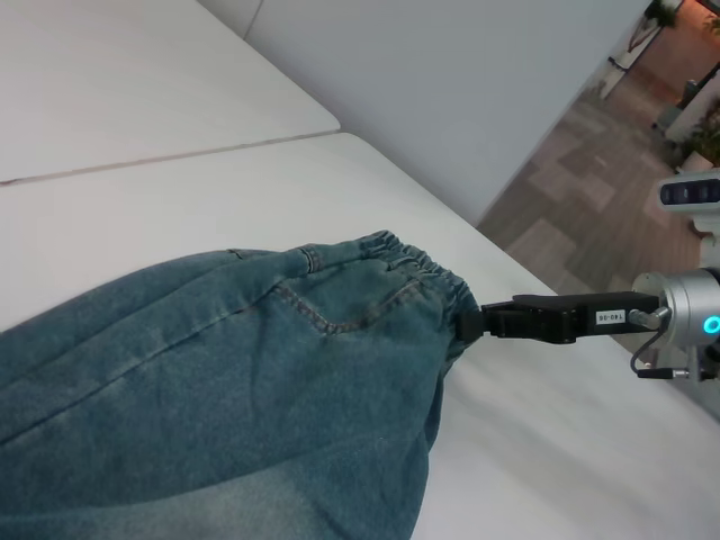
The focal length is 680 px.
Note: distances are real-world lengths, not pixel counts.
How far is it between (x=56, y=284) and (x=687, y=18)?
736.5cm

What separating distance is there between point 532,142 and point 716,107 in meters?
5.887

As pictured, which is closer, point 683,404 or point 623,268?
point 683,404

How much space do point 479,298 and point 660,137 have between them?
631.9 cm

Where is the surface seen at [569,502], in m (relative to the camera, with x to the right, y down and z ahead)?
(0.149, 0.157, 0.474)

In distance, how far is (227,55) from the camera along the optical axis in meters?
0.798

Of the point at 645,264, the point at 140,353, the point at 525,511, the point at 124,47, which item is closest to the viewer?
the point at 140,353

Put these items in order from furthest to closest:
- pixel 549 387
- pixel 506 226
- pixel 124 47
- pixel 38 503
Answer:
pixel 506 226, pixel 124 47, pixel 549 387, pixel 38 503

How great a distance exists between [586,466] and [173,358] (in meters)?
0.325

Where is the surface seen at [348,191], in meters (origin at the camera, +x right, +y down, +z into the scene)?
(-0.004, -0.081, 0.680)

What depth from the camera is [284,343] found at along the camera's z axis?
1.422ft

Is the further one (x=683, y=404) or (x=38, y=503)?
(x=683, y=404)

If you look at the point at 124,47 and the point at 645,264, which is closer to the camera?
the point at 124,47

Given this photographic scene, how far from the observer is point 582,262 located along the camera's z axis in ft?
9.457

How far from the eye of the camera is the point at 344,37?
0.817 meters

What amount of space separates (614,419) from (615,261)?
2.695 m

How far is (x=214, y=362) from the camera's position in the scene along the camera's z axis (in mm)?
392

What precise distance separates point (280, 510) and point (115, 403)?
9.7 cm

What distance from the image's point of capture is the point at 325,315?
475 millimetres

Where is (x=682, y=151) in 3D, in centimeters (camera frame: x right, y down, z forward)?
(278.6, -103.5, 584.9)

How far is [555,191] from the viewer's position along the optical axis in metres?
3.465

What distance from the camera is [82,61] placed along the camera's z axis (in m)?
0.603

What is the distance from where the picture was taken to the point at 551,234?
296.6cm
